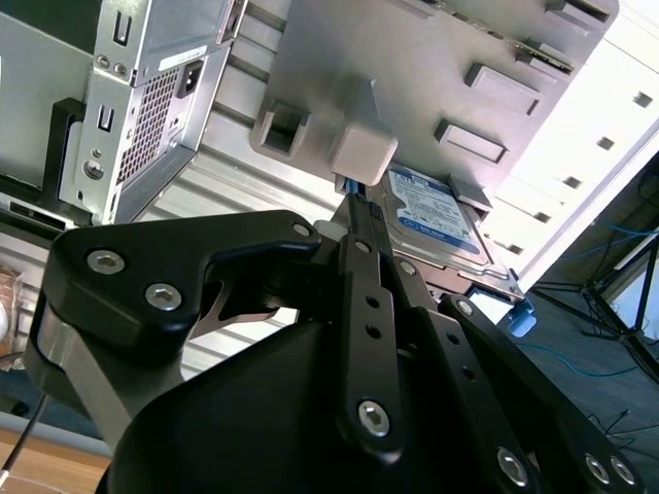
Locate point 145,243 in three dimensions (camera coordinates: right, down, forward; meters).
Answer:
(-0.038, 0.000, 0.084)

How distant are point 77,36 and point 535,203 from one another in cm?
36.5

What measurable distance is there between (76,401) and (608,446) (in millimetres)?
110

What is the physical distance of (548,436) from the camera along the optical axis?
0.281ft

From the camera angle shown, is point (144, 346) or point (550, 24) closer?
point (144, 346)

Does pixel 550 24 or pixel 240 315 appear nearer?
pixel 240 315

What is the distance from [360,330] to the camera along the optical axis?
0.083 meters

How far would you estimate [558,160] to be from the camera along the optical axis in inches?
13.84

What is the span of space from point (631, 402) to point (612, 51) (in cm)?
200.2

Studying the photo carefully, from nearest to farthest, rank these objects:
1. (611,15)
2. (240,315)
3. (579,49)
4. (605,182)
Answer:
(240,315) < (611,15) < (579,49) < (605,182)

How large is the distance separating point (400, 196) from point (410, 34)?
0.123m

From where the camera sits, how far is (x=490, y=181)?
1.169 ft

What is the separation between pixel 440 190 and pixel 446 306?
0.227m

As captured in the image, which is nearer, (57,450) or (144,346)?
(144,346)

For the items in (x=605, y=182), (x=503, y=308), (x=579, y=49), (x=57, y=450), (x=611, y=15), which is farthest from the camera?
(x=57, y=450)

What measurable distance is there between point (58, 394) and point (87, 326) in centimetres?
2.3

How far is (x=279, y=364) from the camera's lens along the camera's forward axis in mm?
75

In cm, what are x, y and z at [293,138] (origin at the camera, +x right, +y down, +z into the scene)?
(-2.8, -8.5, 32.8)

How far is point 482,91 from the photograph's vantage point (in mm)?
309

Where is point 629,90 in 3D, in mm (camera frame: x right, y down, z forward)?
(238, -123, 319)

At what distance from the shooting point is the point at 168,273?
0.259ft

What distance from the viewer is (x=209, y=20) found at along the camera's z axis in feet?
0.737

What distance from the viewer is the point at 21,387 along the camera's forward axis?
1716 mm
